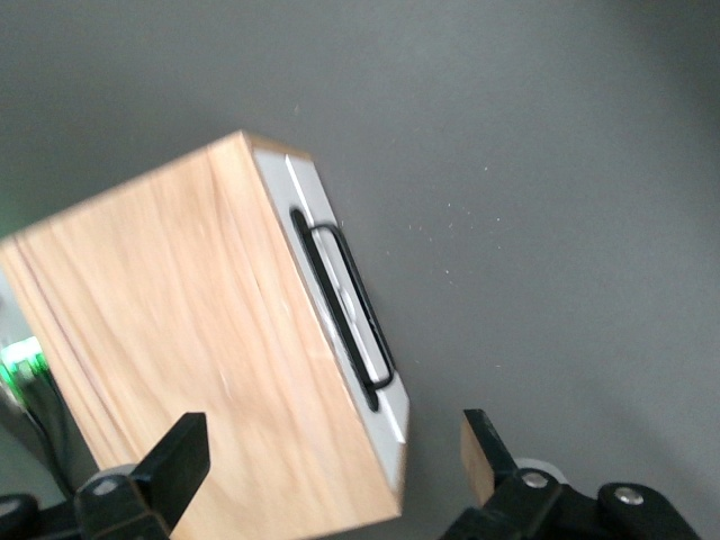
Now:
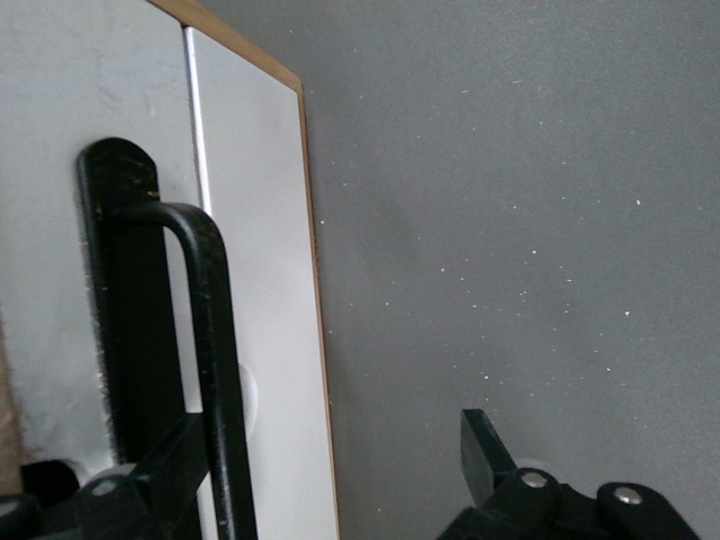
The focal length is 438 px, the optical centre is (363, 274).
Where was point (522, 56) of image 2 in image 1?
[412, 122]
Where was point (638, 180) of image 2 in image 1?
[480, 162]
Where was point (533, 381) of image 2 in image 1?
[468, 268]
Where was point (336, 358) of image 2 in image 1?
[371, 294]
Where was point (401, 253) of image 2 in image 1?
[386, 230]
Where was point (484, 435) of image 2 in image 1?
on the gripper
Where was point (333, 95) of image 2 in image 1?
[327, 163]
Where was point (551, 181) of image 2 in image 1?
[444, 174]
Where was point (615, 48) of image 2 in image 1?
[451, 108]
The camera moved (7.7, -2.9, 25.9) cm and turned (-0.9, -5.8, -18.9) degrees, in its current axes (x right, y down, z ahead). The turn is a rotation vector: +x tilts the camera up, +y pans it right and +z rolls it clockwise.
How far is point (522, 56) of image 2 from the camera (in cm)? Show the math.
Same point in image 1: (412, 122)
Lens distortion: small
Corrected for the turn = (412, 122) rotated by (0.9, 5.8, 18.9) degrees = (507, 143)
Parallax in y = 143 − 56 = 87 px
Pixels from centre = 143 − 274 = -131 px
Depth = (focal length × move down − pixels from centre × move ahead) / parallax = (438 × (-2.9) − (-131) × 25.9) / 87 = (-1270.2 − (-3392.9)) / 87 = 2122.7 / 87 = 24.4 cm
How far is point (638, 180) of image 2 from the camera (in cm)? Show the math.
Same point in image 1: (480, 162)
Lens distortion: small
Corrected for the turn = (480, 162) rotated by (0.9, 5.8, 18.9) degrees = (562, 204)
Parallax in x = 562 − 638 = -76 px
Pixels from centre = 562 − 363 = 199 px
Depth = (focal length × move right − pixels from centre × move ahead) / parallax = (438 × 7.7 − 199 × 25.9) / (-76) = (3372.6 − 5154.1) / (-76) = -1781.5 / (-76) = 23.4 cm
